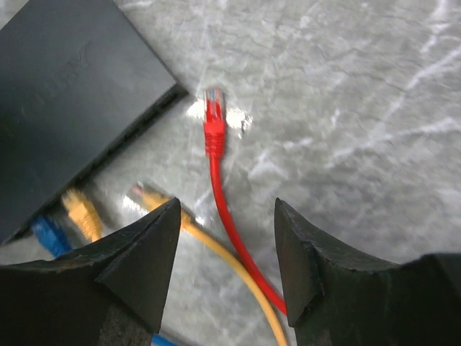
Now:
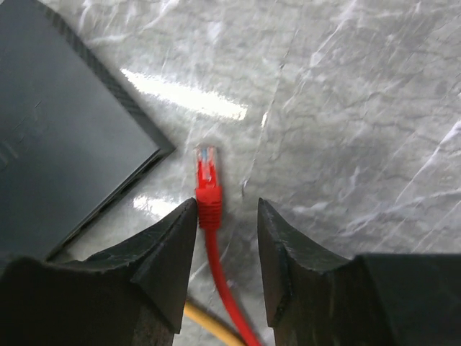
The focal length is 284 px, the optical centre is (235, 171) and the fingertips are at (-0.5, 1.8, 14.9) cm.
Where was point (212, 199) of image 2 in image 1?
[217, 131]
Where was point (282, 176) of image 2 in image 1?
[275, 116]
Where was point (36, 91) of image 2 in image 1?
[80, 37]
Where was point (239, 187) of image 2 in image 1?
[240, 125]
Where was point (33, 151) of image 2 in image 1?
[74, 85]
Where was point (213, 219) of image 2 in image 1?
[217, 149]
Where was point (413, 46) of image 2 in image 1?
[382, 12]
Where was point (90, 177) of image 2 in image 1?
[119, 106]
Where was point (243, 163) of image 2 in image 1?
[243, 105]
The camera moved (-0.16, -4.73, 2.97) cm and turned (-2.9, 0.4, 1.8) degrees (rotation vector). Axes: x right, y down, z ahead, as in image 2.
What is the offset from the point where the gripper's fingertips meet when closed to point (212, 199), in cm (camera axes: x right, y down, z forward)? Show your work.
Match in image 1: (217, 131)
Lens distortion: small
Without the rotation = (217, 131) rotated by (2.9, -0.4, -1.8) degrees = (213, 117)
Disparity in y = 117 − 199 = -82 px
Pixels from centre = 117 − 171 = -54 px
Depth = (focal length × move down − pixels from centre × move ahead) ÷ disparity = (284 × (-4.73) − (-54) × 2.97) ÷ (-82) = (-1343.32 − (-160.38)) ÷ (-82) = -1182.94 ÷ (-82) = 14.4 cm
Right of the camera = (x − centre x) × depth ÷ focal length = (212 − 235) × 14.4 ÷ 284 = -1.2 cm
Down from the camera = (y − centre y) × depth ÷ focal length = (199 − 171) × 14.4 ÷ 284 = 1.4 cm
Offset = (right, down, depth) − fingertips = (-1.2, 1.4, 14.4) − (-0.5, 1.8, 14.9) = (-0.7, -0.4, -0.5) cm
Between the fingers? yes
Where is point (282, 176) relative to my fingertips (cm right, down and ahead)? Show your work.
Match in image 1: (275, 116)
Lens distortion: small
Without the rotation = (275, 116) rotated by (2.9, -0.4, -1.8) degrees = (271, 100)
Disparity in y = 100 − 176 = -76 px
Pixels from centre = 100 − 171 = -71 px
Depth = (focal length × move down − pixels from centre × move ahead) ÷ disparity = (284 × (-4.73) − (-71) × 2.97) ÷ (-76) = (-1343.32 − (-210.87)) ÷ (-76) = -1132.45 ÷ (-76) = 14.9 cm
Right of the camera = (x − centre x) × depth ÷ focal length = (282 − 235) × 14.9 ÷ 284 = 2.5 cm
Down from the camera = (y − centre y) × depth ÷ focal length = (176 − 171) × 14.9 ÷ 284 = 0.3 cm
Offset = (right, down, depth) − fingertips = (2.5, 0.3, 14.9) − (-0.5, 1.8, 14.9) = (3.0, -1.5, 0.0) cm
Between the fingers? maybe
